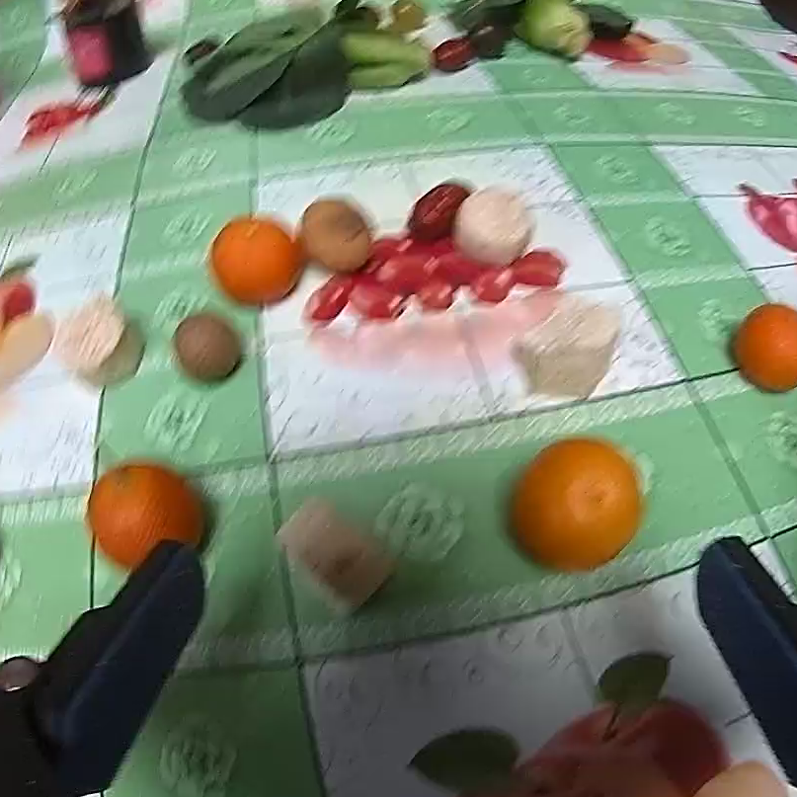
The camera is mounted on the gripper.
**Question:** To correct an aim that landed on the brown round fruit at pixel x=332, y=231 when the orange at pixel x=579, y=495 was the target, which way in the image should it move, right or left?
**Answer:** right

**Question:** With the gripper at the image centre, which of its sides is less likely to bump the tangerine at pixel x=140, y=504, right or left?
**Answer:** right

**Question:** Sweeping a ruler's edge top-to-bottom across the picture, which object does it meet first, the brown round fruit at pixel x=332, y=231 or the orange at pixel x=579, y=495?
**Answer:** the brown round fruit

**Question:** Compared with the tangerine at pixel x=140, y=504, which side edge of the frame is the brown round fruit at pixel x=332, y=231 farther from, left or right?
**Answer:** left

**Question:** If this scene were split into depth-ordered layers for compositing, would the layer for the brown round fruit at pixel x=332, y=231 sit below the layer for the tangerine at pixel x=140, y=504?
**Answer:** yes

